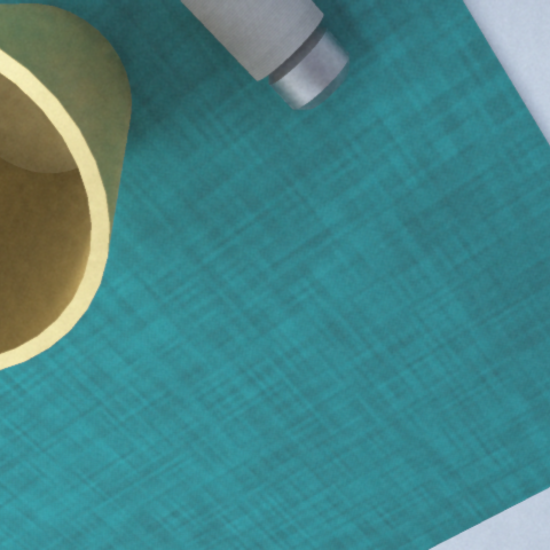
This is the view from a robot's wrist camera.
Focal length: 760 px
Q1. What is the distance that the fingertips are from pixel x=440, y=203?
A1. approx. 0.13 meters

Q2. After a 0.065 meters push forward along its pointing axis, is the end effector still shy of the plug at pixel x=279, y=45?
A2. yep

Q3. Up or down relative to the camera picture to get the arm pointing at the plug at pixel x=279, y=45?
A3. up

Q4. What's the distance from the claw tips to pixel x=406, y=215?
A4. approx. 0.13 meters

